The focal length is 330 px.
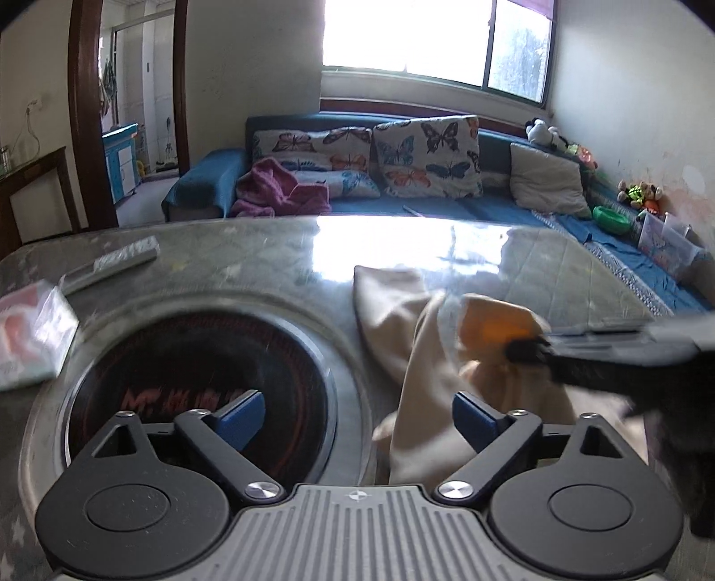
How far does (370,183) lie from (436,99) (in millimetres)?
1333

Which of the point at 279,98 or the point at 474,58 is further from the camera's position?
the point at 474,58

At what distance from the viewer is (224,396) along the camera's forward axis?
0.232 metres

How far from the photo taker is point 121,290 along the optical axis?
31.8cm

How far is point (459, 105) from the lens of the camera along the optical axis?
220.9cm

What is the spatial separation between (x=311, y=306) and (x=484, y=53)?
300.3cm

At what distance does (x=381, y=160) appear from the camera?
1618mm

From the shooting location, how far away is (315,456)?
20.3 cm

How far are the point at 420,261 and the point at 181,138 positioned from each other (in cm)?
184.6

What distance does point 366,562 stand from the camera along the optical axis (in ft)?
0.144

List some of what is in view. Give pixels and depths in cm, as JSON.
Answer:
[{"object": "garment", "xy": [429, 358], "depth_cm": 20.2}, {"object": "round black hotplate", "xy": [197, 371], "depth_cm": 24.6}]

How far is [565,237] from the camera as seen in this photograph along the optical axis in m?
0.549

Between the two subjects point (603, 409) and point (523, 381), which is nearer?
point (523, 381)

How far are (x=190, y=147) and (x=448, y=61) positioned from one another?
2.096 meters

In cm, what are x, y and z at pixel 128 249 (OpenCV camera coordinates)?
(-31.2, -8.8, 36.3)

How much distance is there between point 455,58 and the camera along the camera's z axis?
205.6cm

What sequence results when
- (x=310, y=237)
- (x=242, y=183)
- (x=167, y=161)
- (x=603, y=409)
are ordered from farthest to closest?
1. (x=167, y=161)
2. (x=242, y=183)
3. (x=310, y=237)
4. (x=603, y=409)

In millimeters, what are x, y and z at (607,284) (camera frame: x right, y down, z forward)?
(391, -49, 420)
